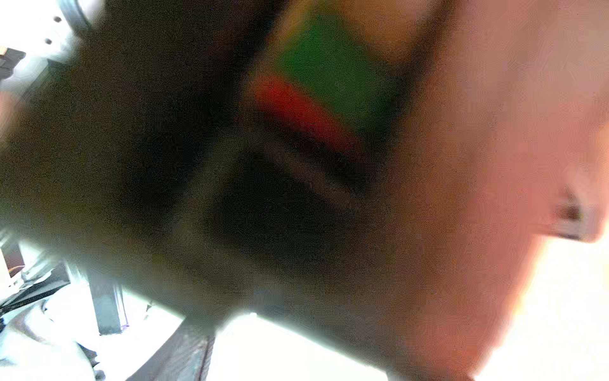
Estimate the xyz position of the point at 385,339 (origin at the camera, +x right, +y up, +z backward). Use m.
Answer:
(0.029, -0.047, -0.070)

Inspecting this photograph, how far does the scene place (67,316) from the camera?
20.80 inches

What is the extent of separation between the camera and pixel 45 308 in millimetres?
555

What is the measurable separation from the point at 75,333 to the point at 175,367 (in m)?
0.735

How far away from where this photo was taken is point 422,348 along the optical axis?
6.5cm

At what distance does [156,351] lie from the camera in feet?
0.215

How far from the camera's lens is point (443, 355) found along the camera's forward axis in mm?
57

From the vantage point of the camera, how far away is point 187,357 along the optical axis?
70mm

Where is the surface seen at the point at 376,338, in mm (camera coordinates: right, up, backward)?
(25, -45, -68)

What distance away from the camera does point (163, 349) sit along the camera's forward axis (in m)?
0.066

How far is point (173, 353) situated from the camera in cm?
6.5

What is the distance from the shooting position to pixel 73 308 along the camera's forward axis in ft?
1.707

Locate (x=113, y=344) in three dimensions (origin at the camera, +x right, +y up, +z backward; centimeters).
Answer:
(-39.8, -31.9, -45.9)
